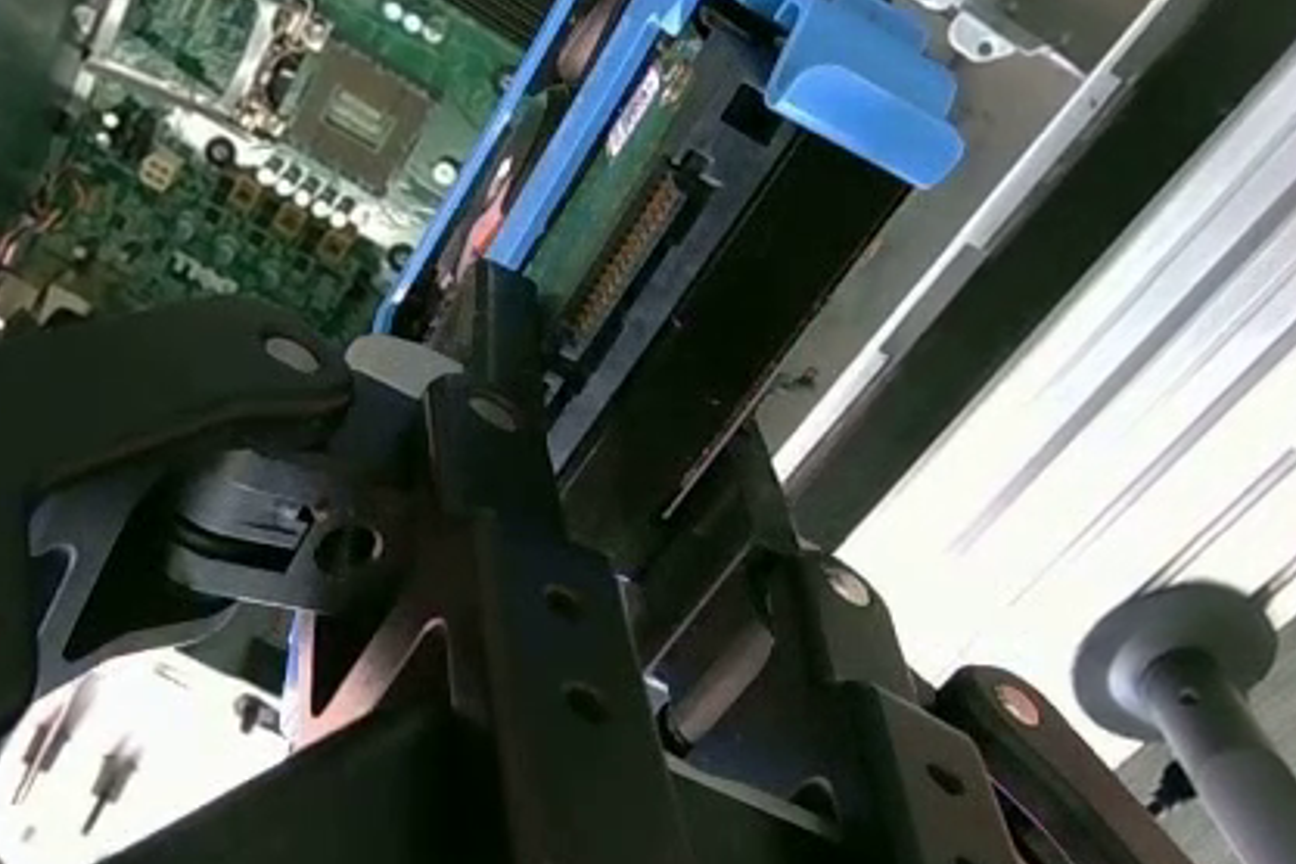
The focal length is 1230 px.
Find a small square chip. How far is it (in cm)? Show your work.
Position in the image: (362, 116)
Edge pixels: (305, 90), (411, 148)
Size in pixels = √((411 - 305)² + (148 - 90)²) = 121 px
Actual size ≈ 4.1 cm
Depth = focal length · actual size / size in pixels = 1230 · 4.1 / 121 = 41.7 cm
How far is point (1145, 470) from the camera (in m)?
0.49
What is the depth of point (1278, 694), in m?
1.54
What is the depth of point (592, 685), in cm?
8.4
